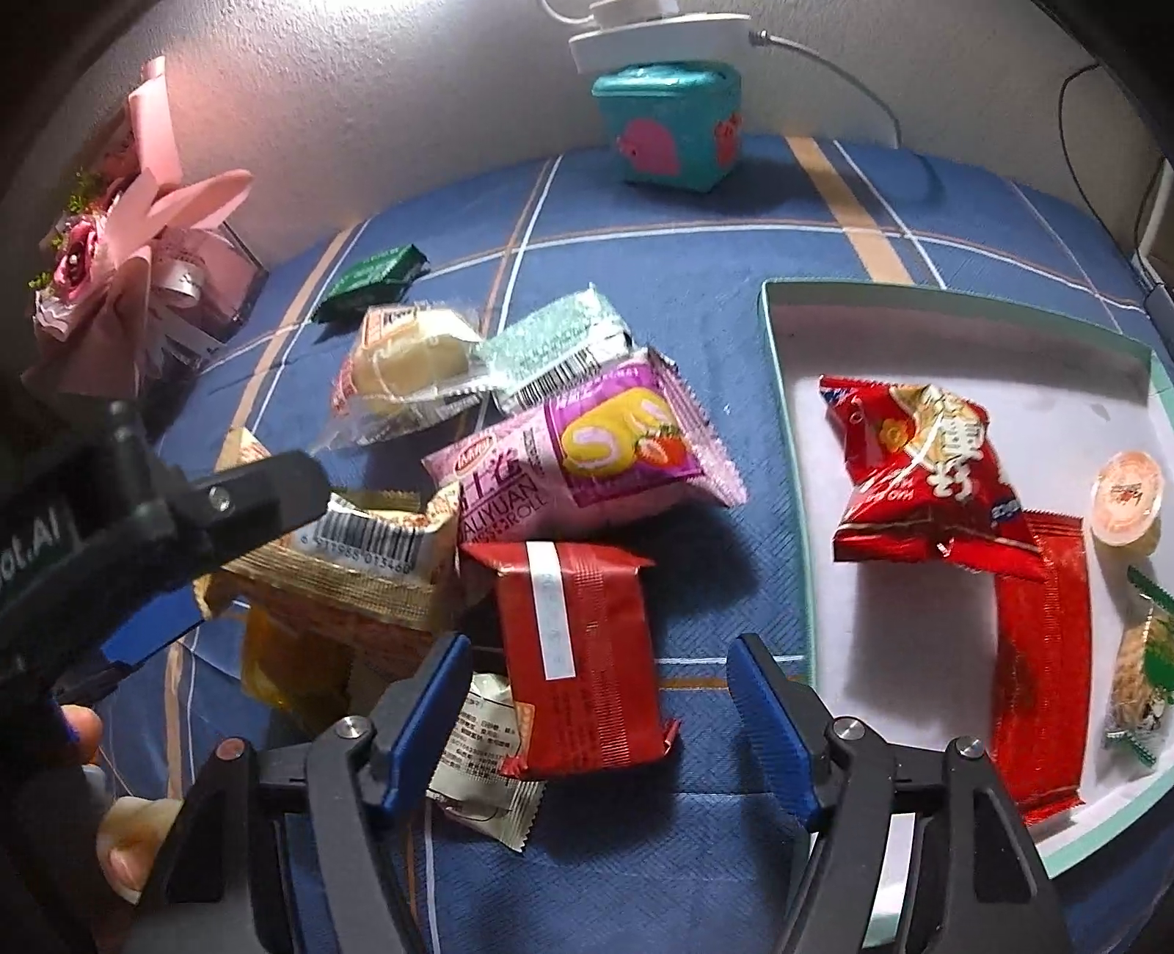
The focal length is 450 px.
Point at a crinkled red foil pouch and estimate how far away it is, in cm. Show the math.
Position in the image: (580, 664)
Edge pixels: (506, 662), (650, 637)
Size in the image = √((650 − 506)² + (662 − 637)²) = 146 px
Actual size ≈ 4.0 cm
Distance = focal length × actual size ÷ size in the image = 450 × 4.0 ÷ 146 = 12.3 cm
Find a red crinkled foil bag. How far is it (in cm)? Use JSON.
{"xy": [931, 494], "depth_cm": 9.4}
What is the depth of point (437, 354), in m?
0.160
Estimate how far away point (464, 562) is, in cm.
13.8
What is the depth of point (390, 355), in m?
0.152
